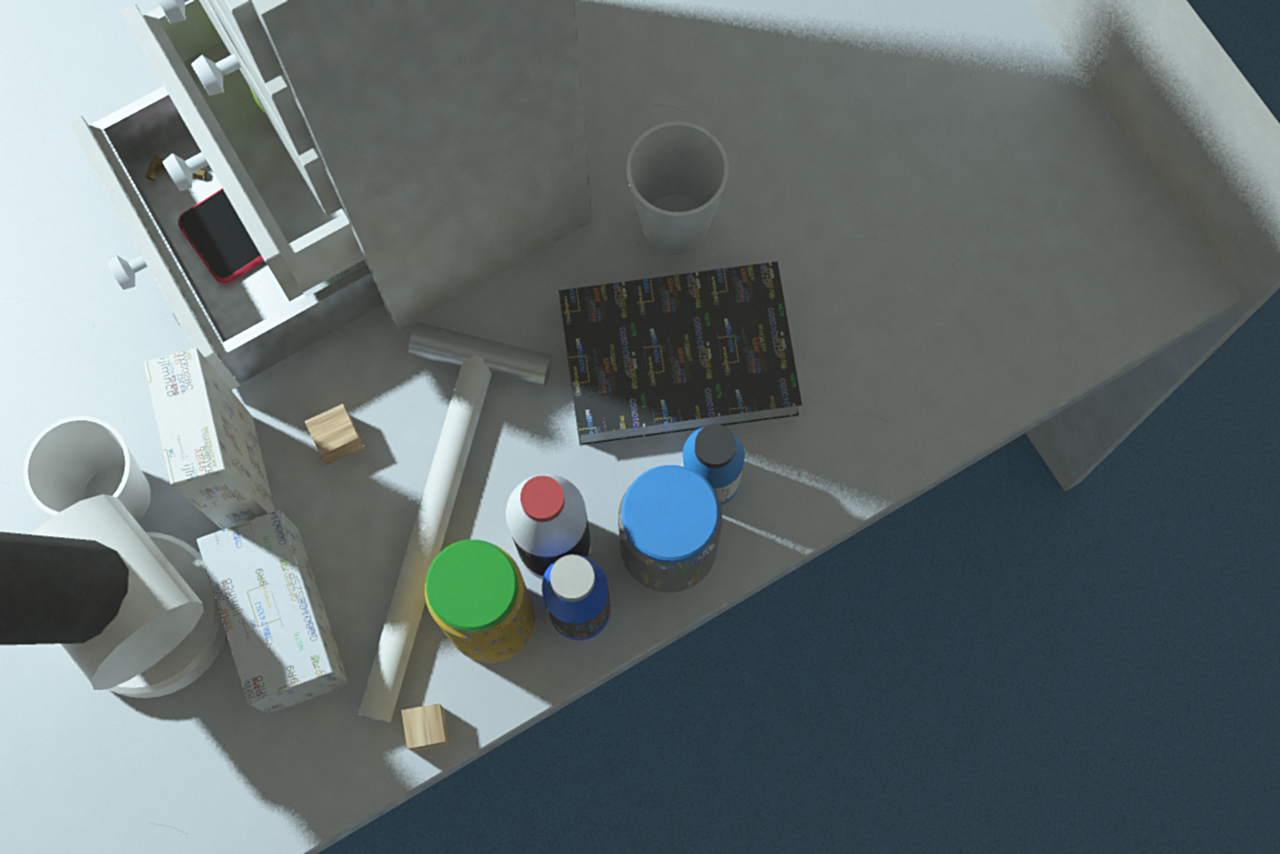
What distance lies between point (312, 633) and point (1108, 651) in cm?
104.7

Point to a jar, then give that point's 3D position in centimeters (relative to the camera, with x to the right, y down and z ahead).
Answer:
(669,528), at (2.1, 7.1, 122.3)

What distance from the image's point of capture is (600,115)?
4.724 ft

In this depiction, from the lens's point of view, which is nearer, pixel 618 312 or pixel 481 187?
pixel 481 187

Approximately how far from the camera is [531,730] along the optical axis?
6.373ft

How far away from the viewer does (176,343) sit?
1389 mm

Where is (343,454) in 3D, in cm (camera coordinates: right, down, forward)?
(-23.1, 2.1, 135.7)

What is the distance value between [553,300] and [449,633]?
1.042ft

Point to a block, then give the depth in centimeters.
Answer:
(425, 727), 128.0 centimeters

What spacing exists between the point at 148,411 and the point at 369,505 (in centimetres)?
19.3

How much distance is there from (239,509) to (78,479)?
15.0 centimetres

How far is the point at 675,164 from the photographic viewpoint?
1.372 metres

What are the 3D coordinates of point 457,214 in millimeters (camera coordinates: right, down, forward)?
(-132, -153, 1256)

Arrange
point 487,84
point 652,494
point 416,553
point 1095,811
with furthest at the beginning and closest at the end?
point 1095,811
point 416,553
point 652,494
point 487,84

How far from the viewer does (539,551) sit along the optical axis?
4.020 feet

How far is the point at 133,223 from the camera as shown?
1312 millimetres

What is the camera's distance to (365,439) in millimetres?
1367

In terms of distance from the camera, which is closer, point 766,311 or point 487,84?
point 487,84

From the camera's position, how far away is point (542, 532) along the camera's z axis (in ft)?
3.962
